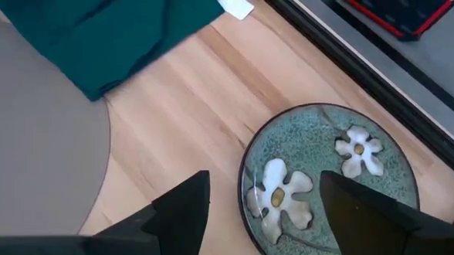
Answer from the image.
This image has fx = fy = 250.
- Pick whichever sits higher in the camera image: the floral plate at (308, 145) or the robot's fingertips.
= the floral plate at (308, 145)
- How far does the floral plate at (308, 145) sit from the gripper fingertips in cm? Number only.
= 21.6
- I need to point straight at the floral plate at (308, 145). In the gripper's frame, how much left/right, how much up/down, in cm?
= right by 6.9, then down by 6.2
